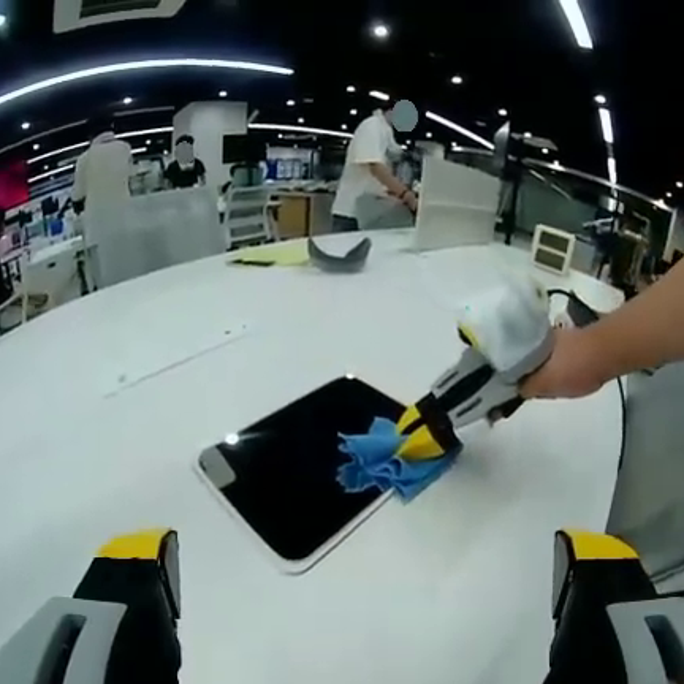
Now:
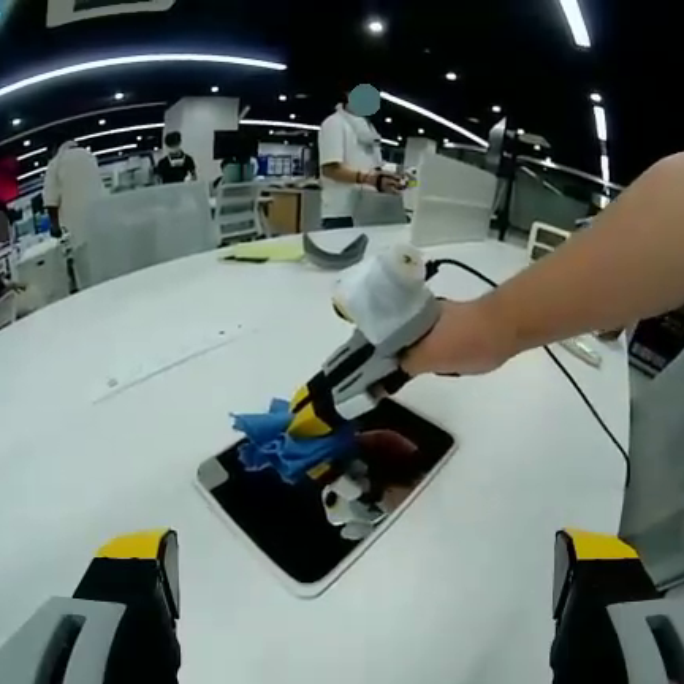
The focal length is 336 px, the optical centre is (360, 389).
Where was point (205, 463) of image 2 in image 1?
[207, 454]
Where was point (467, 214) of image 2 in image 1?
[473, 218]
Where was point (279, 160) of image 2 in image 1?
[288, 164]
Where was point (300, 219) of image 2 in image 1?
[309, 222]
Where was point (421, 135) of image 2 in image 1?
[429, 139]
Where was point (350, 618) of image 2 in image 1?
[340, 602]
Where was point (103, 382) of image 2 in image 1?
[113, 379]
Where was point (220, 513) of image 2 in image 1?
[221, 501]
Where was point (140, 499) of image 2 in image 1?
[145, 488]
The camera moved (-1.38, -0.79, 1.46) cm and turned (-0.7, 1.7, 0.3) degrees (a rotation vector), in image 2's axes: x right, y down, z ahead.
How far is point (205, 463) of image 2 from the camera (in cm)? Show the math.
In image 1: (207, 454)
Lens distortion: too large to triangulate
Estimated depth ~ 29.6 cm
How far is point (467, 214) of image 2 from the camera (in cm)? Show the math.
In image 1: (473, 218)
Lens distortion: too large to triangulate
Estimated depth ~ 129.3 cm
